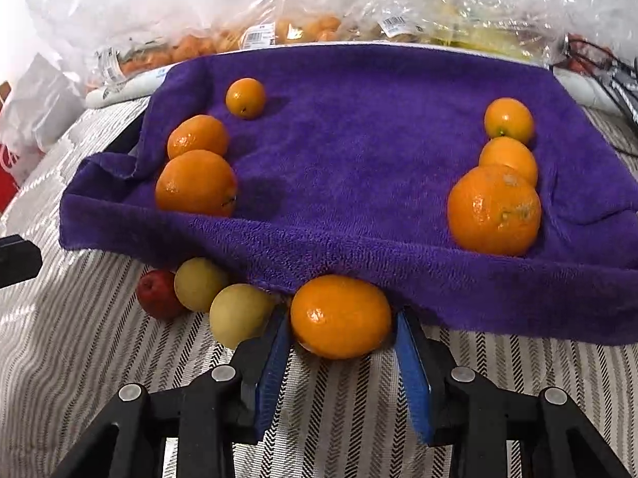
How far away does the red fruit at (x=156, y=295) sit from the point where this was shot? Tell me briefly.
12.3 cm from the camera.
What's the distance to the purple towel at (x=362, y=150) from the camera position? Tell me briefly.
Approximately 19.1 cm.
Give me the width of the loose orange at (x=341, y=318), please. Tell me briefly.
Best guess: 3.6 cm.
